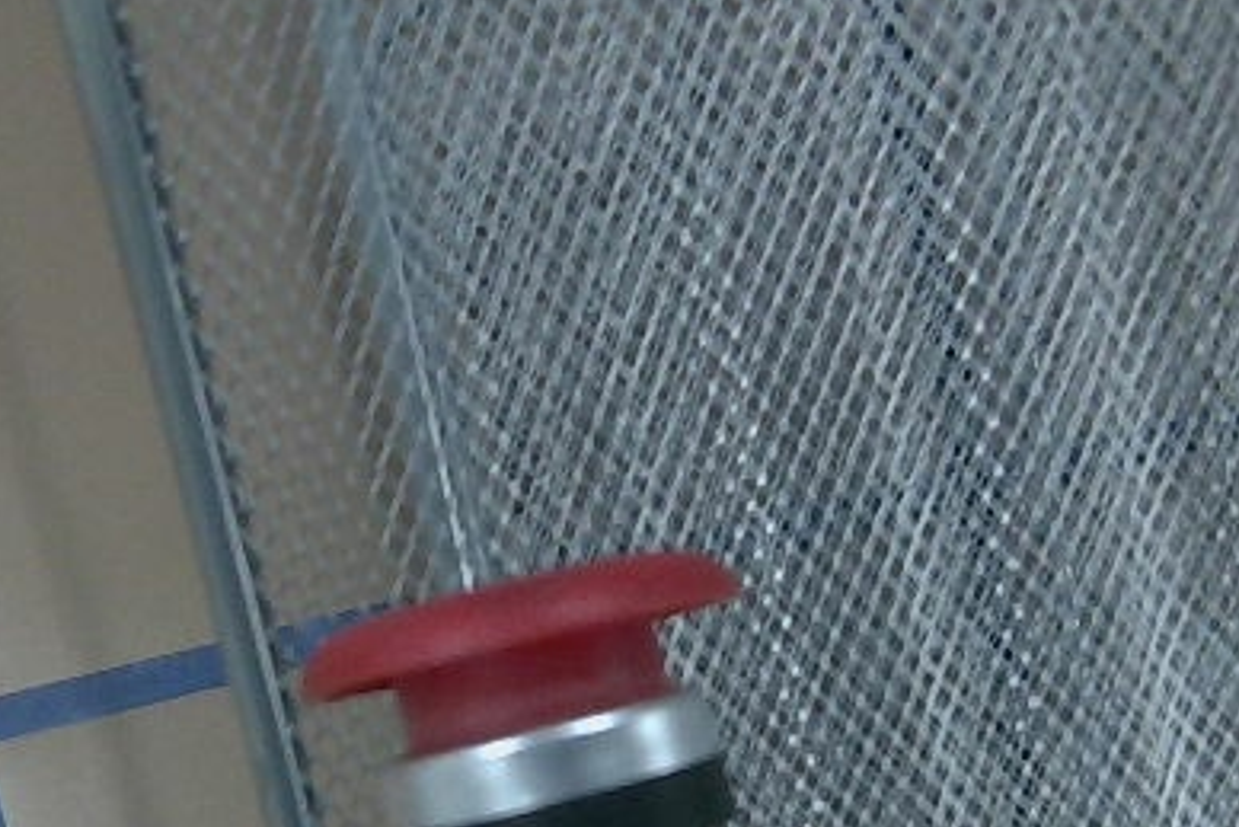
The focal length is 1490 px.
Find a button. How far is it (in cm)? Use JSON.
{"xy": [522, 646], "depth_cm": 14.4}
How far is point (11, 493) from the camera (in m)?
0.32
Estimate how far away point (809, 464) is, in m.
0.29
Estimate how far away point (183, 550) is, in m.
0.33
